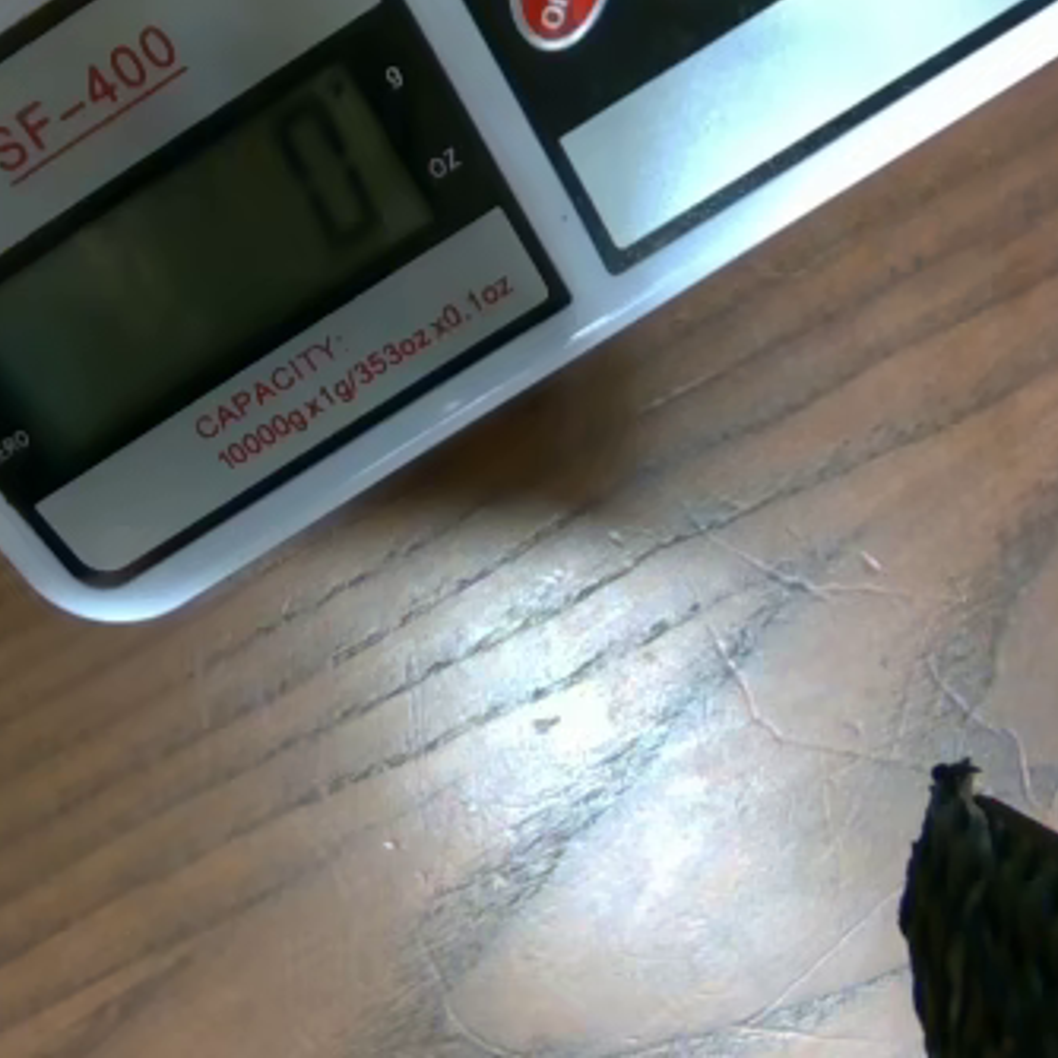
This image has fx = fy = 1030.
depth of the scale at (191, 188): 112 mm
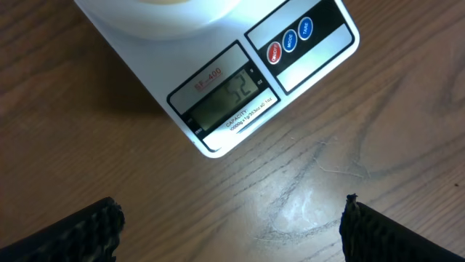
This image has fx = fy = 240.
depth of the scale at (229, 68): 173 mm
